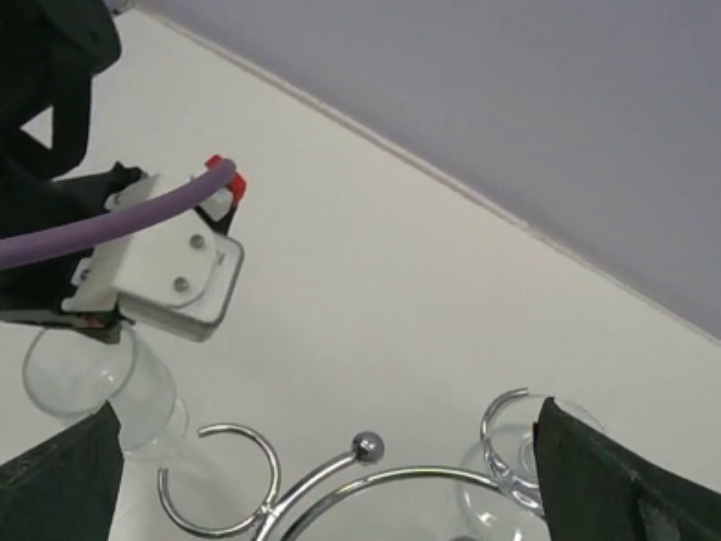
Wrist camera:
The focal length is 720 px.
Prompt: I want the one farther from the camera, the spot at pixel 532,490 or the spot at pixel 153,512.
Response: spot at pixel 153,512

Prompt: I want the one farther from the camera, the spot at pixel 199,52 or the spot at pixel 10,113.
Response: spot at pixel 199,52

Prompt: I want the one farther from the camera, the spot at pixel 256,506 or the spot at pixel 241,113.
Response: spot at pixel 241,113

Prompt: Depth reading at the spot at pixel 175,57 (metres)? Roughly is fine. Number only.
Response: 0.87

Prompt: What distance is there between the spot at pixel 175,57 and the spot at pixel 153,512 (metres)? Roughly is fine. Number only.
Response: 0.56

Prompt: Please compute the straight-line distance between the spot at pixel 10,113 and the spot at pixel 532,490. [metres] Roughly is fine. Number only.
Response: 0.25

Prompt: From the spot at pixel 256,506, how far is the spot at pixel 241,113 (metres)? Roughly is fine. Number only.
Response: 0.46

